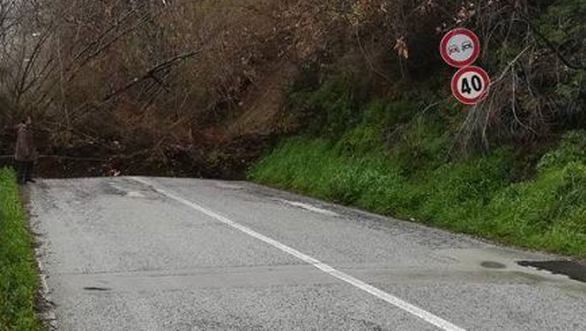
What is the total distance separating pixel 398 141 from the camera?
17.1 m

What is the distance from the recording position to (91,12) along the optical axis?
1080 inches

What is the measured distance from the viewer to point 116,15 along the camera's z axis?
91.6ft

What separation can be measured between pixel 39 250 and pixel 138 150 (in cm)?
1626

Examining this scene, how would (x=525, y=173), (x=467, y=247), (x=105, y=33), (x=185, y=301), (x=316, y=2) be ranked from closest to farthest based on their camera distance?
(x=185, y=301)
(x=467, y=247)
(x=525, y=173)
(x=316, y=2)
(x=105, y=33)

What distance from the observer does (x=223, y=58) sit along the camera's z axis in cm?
2759

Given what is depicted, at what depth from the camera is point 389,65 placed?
18.9 meters

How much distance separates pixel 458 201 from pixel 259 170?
1053cm

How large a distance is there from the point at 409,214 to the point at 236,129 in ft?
40.5

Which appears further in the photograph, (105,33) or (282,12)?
(105,33)

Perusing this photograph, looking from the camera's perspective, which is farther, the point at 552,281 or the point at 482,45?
the point at 482,45

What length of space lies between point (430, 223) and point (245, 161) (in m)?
12.0

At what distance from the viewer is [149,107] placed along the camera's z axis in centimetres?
2743

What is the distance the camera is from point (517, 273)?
8.89 metres

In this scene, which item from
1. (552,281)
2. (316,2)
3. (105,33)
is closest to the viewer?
(552,281)

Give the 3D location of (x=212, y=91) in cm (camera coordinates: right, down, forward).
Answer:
(-290, -268, 2797)

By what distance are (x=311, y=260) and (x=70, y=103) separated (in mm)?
19173

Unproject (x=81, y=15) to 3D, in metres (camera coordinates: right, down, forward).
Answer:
(-7.56, -5.37, 27.09)

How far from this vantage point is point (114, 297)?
7325 millimetres

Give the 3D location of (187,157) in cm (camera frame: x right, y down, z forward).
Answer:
(-352, -26, 2573)

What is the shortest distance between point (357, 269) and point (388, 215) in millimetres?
6241

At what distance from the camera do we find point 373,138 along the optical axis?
61.1 ft

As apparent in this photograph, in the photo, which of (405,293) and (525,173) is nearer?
(405,293)
